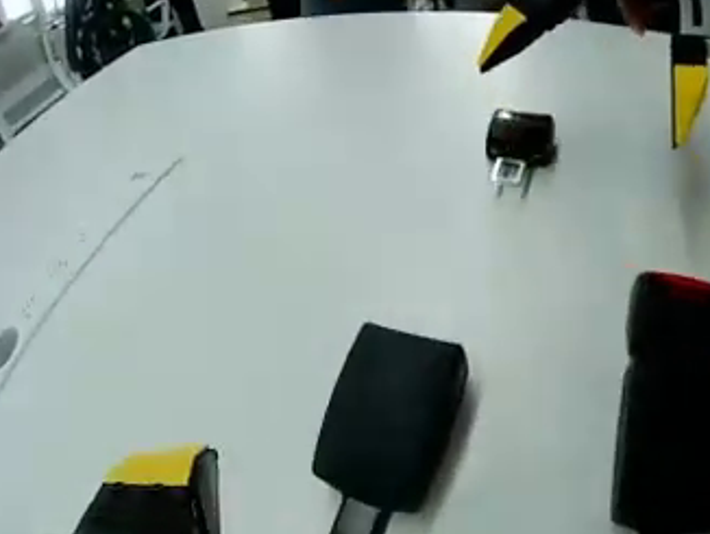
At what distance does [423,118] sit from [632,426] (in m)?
0.31

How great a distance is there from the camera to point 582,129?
0.34m

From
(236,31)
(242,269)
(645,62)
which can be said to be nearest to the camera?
(242,269)

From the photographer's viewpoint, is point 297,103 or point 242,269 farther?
point 297,103

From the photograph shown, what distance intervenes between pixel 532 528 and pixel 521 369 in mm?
78

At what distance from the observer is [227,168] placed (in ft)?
1.28

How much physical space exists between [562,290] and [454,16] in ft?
1.77

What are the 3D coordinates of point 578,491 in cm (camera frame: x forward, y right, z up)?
(15.9, 8.6, -9.6)

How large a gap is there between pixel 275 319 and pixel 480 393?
4.77 inches

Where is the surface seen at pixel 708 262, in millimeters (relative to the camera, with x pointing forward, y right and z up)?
(217, 209, -1)

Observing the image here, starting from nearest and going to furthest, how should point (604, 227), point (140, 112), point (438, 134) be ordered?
point (604, 227) < point (438, 134) < point (140, 112)

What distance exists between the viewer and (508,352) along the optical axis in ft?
0.70

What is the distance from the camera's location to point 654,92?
0.37 m

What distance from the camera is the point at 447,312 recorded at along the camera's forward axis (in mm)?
240

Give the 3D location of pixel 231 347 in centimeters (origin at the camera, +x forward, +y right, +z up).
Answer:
(25.4, -7.1, -4.5)

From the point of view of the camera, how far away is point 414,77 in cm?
45.5

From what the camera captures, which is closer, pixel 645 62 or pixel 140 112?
pixel 645 62

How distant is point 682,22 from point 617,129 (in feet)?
0.47

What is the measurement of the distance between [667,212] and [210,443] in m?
0.31

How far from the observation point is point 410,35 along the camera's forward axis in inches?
22.04

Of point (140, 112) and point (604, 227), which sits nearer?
point (604, 227)

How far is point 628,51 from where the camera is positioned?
447 mm

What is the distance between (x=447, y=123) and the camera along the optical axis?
0.38 meters
